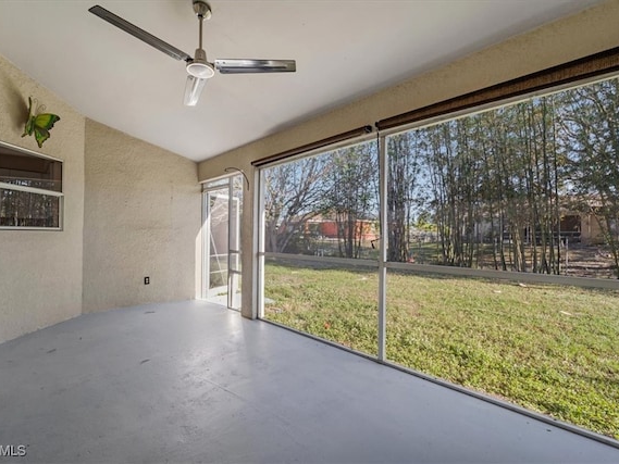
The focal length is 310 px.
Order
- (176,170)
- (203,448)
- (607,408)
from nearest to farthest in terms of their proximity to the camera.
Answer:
(203,448) → (607,408) → (176,170)

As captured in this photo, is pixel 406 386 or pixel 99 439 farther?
pixel 406 386

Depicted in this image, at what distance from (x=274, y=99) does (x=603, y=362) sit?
11.7 feet

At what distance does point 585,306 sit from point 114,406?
11.4 ft

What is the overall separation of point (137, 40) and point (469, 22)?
2468 millimetres

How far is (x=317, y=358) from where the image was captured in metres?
3.01

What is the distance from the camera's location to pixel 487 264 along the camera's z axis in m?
2.38

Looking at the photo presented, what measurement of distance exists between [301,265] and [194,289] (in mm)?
2511

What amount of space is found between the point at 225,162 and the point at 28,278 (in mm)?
2900

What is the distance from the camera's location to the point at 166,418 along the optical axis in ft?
6.45

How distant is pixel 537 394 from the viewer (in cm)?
261

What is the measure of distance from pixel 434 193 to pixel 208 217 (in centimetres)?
413

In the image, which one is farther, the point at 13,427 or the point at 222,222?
the point at 222,222

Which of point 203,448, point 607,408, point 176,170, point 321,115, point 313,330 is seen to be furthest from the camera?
point 176,170

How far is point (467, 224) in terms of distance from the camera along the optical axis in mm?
2550

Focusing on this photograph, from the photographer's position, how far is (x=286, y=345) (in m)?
3.34

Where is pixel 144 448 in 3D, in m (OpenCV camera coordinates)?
(-0.93, 1.21, 1.70)

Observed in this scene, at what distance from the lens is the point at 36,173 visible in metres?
3.62

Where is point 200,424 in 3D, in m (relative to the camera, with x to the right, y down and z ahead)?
(-0.69, 1.21, 1.92)

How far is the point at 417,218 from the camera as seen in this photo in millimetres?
2876

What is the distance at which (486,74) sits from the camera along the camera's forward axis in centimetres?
223

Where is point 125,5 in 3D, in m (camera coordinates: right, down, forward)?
(-1.31, -1.61, 2.15)
